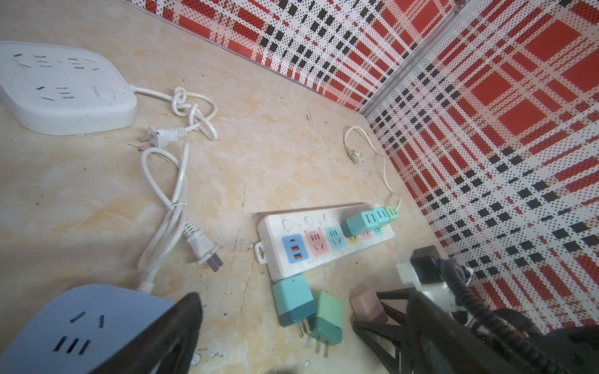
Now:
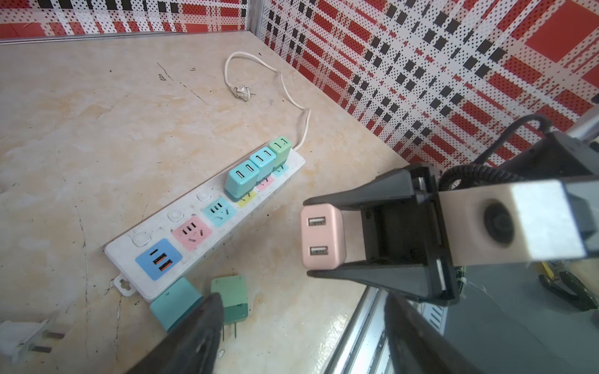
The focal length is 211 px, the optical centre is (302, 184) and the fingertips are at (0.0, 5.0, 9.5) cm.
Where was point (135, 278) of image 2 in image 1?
[279, 253]
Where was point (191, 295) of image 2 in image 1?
[307, 293]
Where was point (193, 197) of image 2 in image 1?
[321, 215]
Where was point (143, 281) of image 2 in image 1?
[283, 258]
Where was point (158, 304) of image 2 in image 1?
[286, 284]
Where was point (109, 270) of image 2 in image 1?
[252, 234]
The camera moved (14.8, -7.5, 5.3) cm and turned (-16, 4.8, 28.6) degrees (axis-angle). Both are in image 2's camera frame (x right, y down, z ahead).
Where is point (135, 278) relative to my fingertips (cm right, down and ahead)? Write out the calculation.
Same point in image 1: (279, 253)
Lens distortion: small
With the camera's turn undone = (279, 253) rotated by (16, -4.8, -28.6) degrees = (284, 201)
Shift in x = 284 − 135 = 149 px
Pixels from centre = 284 − 302 = -18 px
Depth = (focal length × move right − pixels from centre × move ahead) / shift = (211 × 14.8 − (-18) × 5.3) / 149 = (3122.8 − (-95.4)) / 149 = 3218.2 / 149 = 21.6 cm
Right of the camera ≈ -17.2 cm
Down from the camera ≈ 9.1 cm
Offset = (right, down, depth) − fingertips = (-17.2, 9.1, 21.6) − (0.0, 5.0, 9.5) = (-17.2, 4.1, 12.1) cm
Between the fingers? no
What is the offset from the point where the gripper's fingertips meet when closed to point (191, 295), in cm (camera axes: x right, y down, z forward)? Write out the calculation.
Same point in image 1: (307, 293)
Lens distortion: small
With the camera's turn undone = (307, 293) rotated by (16, -4.8, -28.6) degrees = (323, 218)
Shift in x = 323 − 191 = 132 px
Pixels from centre = 323 − 302 = 21 px
Depth = (focal length × move right − pixels from centre × move ahead) / shift = (211 × 14.8 − 21 × 5.3) / 132 = (3122.8 − 111.3) / 132 = 3011.5 / 132 = 22.8 cm
Right of the camera ≈ -12.1 cm
Down from the camera ≈ 11.3 cm
Offset = (right, down, depth) − fingertips = (-12.1, 11.3, 22.8) − (0.0, 5.0, 9.5) = (-12.1, 6.3, 13.3) cm
Between the fingers? no
